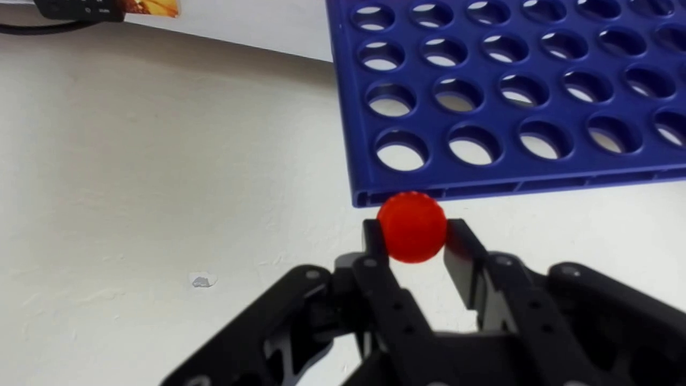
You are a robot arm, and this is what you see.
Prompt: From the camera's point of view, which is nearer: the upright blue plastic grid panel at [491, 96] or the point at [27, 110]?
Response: The upright blue plastic grid panel at [491, 96]

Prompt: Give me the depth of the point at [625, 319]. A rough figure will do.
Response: Approximately 10 centimetres

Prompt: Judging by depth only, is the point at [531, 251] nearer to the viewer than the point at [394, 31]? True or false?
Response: False

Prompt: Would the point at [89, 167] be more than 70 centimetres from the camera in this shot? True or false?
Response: False

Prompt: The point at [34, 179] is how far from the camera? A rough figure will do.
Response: Approximately 31 centimetres

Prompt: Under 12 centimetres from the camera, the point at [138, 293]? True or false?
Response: False

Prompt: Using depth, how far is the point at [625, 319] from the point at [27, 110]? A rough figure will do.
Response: Approximately 42 centimetres

